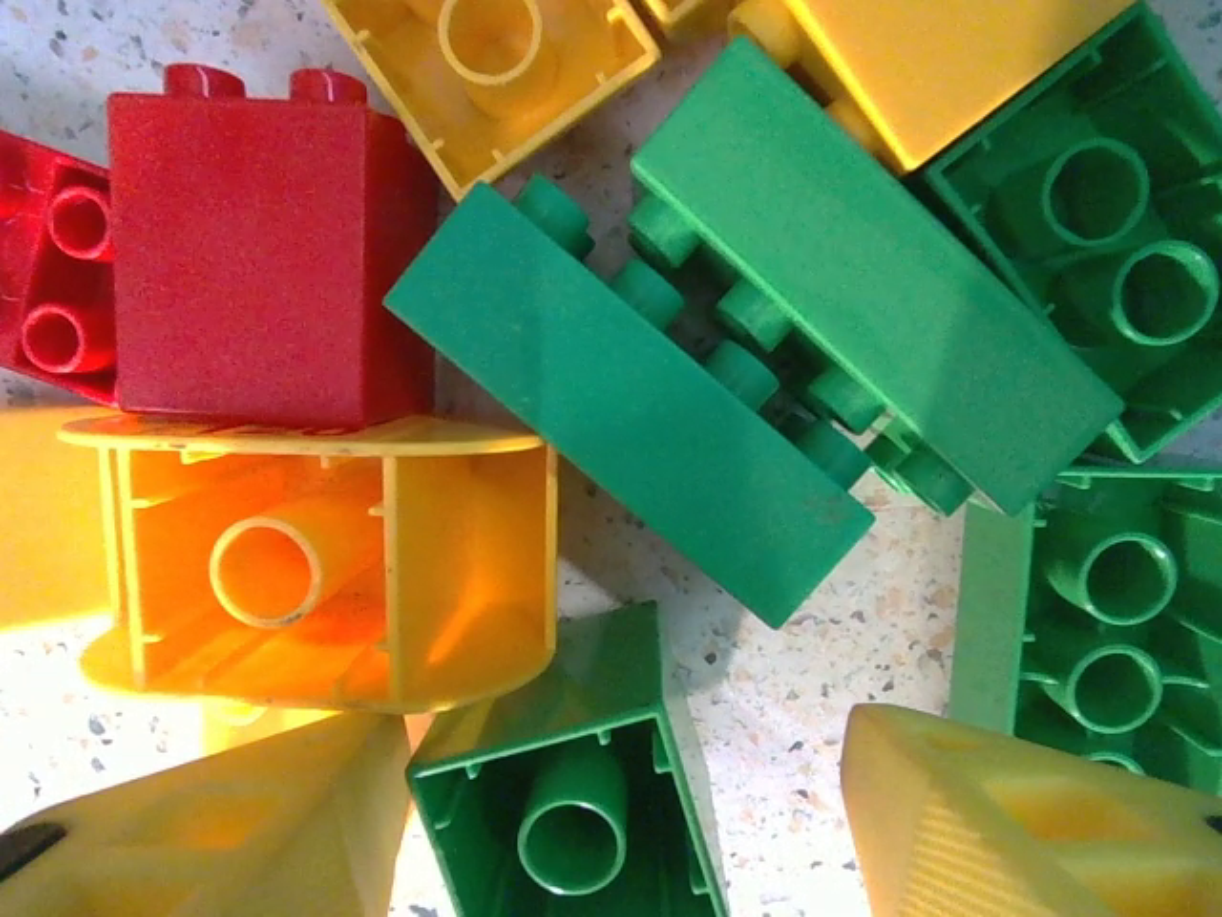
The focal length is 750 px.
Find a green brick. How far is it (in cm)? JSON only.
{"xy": [663, 428], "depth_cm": 9.1}
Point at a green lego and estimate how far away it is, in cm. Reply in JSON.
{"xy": [881, 323], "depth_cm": 8.8}
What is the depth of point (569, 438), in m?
0.092
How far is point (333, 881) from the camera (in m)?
0.070
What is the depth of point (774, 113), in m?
0.085
